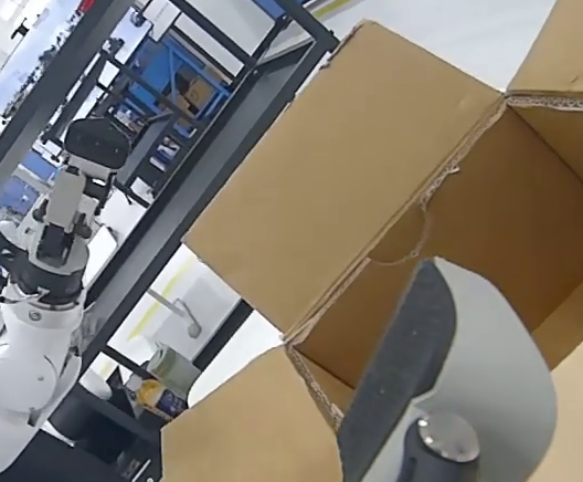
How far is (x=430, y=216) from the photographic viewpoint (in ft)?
1.390

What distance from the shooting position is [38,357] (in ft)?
1.512

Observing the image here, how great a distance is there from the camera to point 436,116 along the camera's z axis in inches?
16.91

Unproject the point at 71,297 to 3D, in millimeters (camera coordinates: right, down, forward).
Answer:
(-198, 58, 453)

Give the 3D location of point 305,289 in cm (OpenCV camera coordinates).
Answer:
(0.6, 4.3, 42.7)

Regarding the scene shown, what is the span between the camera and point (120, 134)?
0.463m

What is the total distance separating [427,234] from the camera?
0.428 metres

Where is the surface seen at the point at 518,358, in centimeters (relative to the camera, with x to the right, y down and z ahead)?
(3.4, 1.9, 9.4)

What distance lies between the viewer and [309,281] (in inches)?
16.83

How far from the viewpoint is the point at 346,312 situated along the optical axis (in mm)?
426

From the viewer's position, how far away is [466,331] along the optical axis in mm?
93

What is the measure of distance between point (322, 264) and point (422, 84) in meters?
0.156

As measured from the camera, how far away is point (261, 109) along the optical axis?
99.3cm
